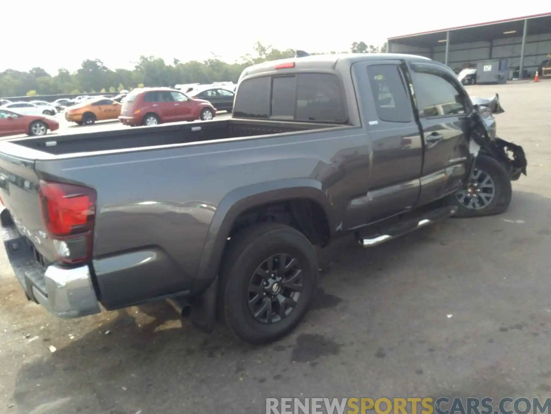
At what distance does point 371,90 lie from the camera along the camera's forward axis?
3855 millimetres

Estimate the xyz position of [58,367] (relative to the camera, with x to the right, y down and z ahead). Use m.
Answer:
(-1.52, 1.12, 3.13)

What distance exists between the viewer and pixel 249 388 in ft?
9.30

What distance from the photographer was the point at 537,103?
19352mm

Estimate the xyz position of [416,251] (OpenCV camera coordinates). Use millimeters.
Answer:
(1519, 476, 4841)

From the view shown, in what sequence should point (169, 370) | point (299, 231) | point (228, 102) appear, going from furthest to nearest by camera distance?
point (228, 102), point (299, 231), point (169, 370)

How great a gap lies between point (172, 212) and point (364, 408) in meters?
1.61

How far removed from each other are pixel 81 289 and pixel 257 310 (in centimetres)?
124

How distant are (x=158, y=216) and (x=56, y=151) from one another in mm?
1711

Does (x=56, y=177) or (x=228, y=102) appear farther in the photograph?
(x=228, y=102)

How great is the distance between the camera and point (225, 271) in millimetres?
3003

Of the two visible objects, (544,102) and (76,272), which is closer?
(76,272)

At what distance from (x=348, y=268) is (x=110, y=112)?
2330cm

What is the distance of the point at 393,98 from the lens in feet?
13.5

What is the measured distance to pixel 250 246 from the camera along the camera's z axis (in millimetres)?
3042

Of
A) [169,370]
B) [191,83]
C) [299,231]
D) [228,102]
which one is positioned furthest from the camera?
[191,83]

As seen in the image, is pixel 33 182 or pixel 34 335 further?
pixel 34 335

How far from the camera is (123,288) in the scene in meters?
2.62

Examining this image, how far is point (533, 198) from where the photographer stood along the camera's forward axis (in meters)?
6.36

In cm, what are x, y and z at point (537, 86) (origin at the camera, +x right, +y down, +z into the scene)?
(1813, -832, 3123)

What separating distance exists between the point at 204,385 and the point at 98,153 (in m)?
1.59

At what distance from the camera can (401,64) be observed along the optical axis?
428 cm

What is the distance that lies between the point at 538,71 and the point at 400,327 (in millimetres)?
52029
